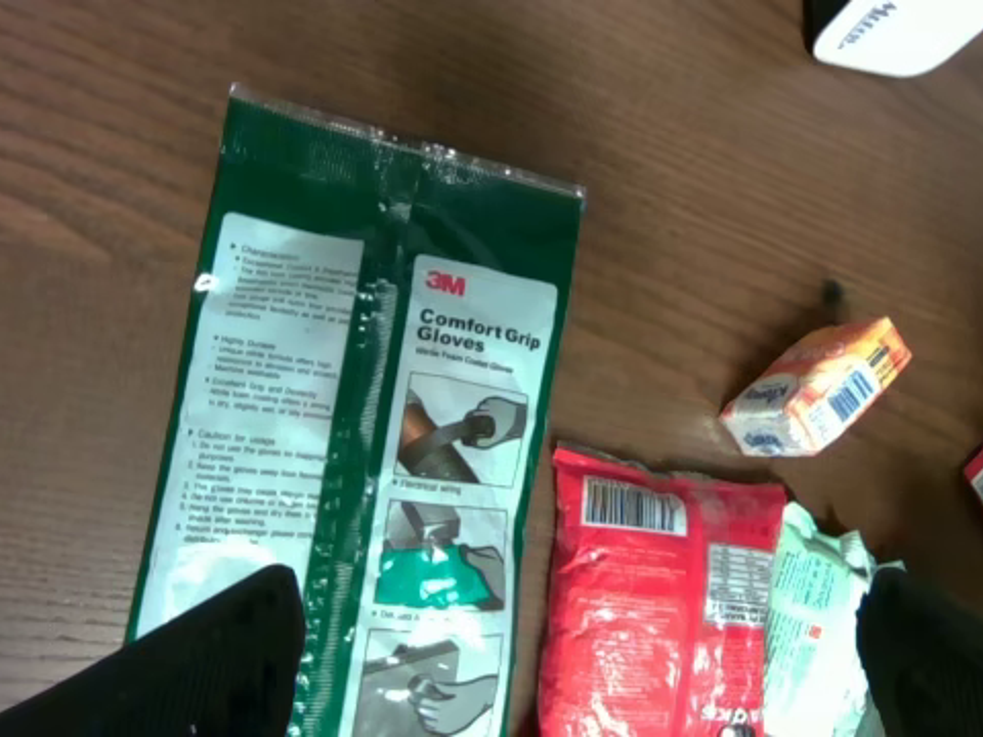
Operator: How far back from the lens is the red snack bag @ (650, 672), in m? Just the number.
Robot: 0.256
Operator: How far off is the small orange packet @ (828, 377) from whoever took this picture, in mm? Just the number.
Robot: 280
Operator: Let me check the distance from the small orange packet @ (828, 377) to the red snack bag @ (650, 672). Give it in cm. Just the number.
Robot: 14.0
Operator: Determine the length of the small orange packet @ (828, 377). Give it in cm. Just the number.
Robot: 8.6
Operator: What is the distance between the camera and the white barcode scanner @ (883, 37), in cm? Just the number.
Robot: 33.6
